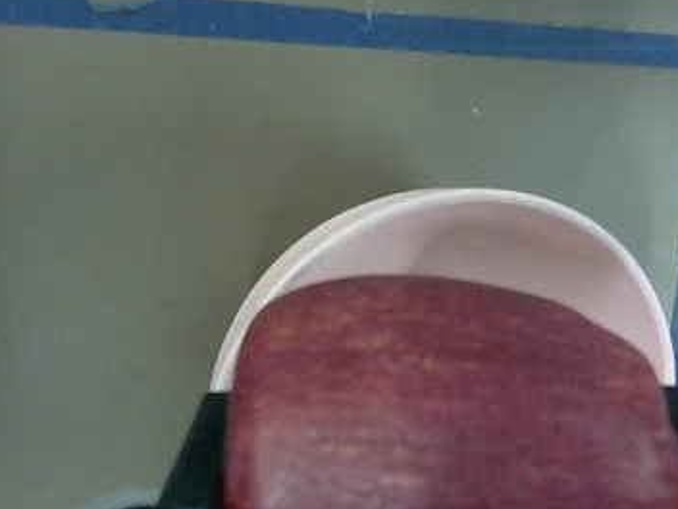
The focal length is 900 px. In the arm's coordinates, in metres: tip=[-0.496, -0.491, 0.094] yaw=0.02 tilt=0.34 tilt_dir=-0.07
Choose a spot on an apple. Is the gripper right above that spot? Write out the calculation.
Apple: at (459, 481)
Spot straight below the gripper: (442, 435)
Gap right in the picture ~ -0.014 m
Gap up in the picture ~ 0.013 m (measured in the arm's xy plane; from this camera angle, the point appears below the landing spot)
Picture right, in the arm's axes = (cos(yaw), sin(yaw)) = (cos(0.02), sin(0.02)) = (1.000, 0.020)
Picture up, in the arm's axes = (-sin(yaw), cos(yaw)) = (-0.020, 1.000)
Move = gap right * picture right + gap up * picture up = -0.014 * (1.000, 0.020) + 0.013 * (-0.020, 1.000) = (-0.014, 0.013) m
Target = tip + move = (-0.496, -0.491) + (-0.014, 0.013) = (-0.510, -0.478) m
Distance to move = sqrt((-0.014)**2 + 0.013**2) = 0.019 m
Lined up (within 0.02 m)? 0.019 < 0.02, so yes
